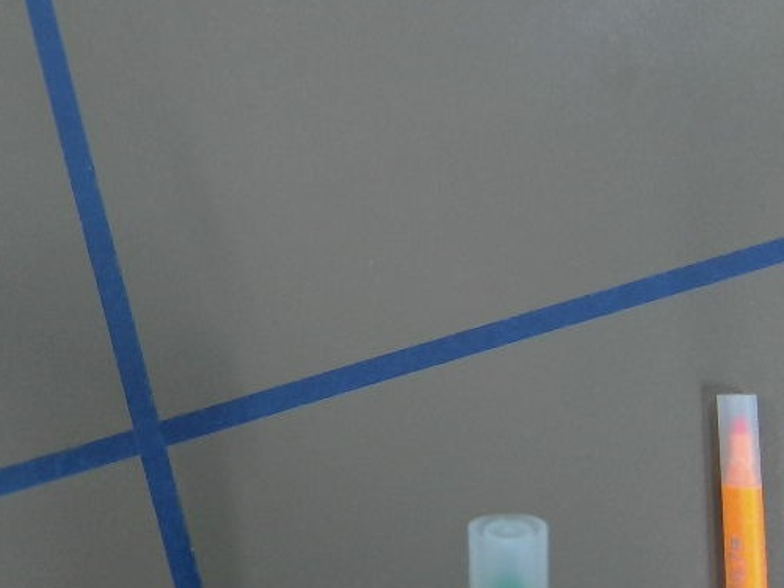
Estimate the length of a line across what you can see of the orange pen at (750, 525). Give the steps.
Actual size ≈ 1.6 cm
Endpoints: (724, 527), (765, 525)
Apparent size = √((765 - 724)² + (527 - 525)²) = 41 px
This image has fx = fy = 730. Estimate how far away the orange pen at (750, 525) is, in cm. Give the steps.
Depth = focal length · actual size / apparent size = 730 · 1.6 / 41 = 28.5 cm
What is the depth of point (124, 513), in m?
0.28
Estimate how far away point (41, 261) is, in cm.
28.5
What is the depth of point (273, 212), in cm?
29.4
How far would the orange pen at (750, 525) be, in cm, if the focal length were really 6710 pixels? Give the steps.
Depth = focal length · actual size / apparent size = 6710 · 1.6 / 41 = 261.9 cm
